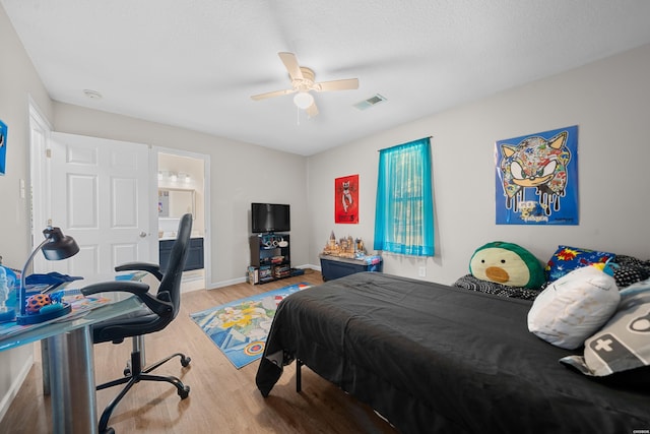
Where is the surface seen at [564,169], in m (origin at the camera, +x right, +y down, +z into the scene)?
(2.34, -0.47, 2.34)

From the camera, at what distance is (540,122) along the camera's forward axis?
2473 millimetres

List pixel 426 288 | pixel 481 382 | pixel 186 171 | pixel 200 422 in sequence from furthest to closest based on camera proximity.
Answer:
pixel 186 171, pixel 426 288, pixel 200 422, pixel 481 382

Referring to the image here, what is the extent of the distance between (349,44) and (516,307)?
7.24 feet

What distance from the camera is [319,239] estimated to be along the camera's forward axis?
5086 mm

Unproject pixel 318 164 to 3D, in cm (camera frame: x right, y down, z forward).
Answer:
(-14, -112, 508)

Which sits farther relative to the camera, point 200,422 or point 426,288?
point 426,288

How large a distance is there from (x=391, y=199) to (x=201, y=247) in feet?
12.5

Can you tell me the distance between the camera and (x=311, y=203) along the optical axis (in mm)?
5285

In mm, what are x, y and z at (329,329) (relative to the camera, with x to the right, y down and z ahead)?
(26, 631, 1336)

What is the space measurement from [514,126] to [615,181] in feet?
3.23

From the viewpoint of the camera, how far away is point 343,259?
394cm

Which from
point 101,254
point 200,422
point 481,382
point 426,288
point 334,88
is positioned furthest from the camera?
point 101,254

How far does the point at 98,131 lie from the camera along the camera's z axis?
303 centimetres

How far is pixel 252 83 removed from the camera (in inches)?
97.3

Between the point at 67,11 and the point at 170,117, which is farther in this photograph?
the point at 170,117

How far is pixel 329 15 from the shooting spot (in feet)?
5.45

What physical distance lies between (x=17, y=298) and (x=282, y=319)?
4.21 feet

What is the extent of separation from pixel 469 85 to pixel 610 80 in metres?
1.09

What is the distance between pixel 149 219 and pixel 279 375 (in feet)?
9.04

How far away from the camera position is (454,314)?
4.40 feet

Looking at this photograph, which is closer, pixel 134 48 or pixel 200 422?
pixel 200 422

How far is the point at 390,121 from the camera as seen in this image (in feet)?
11.5
